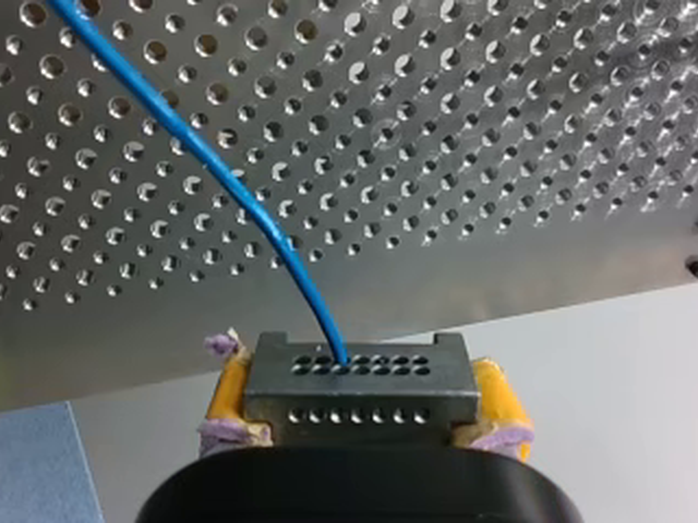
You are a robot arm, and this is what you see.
Give the depth of the point at 339,314 relative to the camera. In mm, please. No need to be exact. Return JSON.
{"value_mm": 359}

need distance the point at 40,151 to the point at 49,140
In mm, please. No need to be exact. Return JSON.
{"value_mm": 6}

Is the point at 40,151 less than 450 millimeters out from the lens? Return JSON.
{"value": true}

So how far away from us is the point at 186,354 in this picture, in mm? No need to be exact. Return JSON.
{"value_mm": 356}

What's the as-the-crow-flies distance from the point at 672,186 to the point at 470,38, in mm? No need to be exact. Return JSON.
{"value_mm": 146}

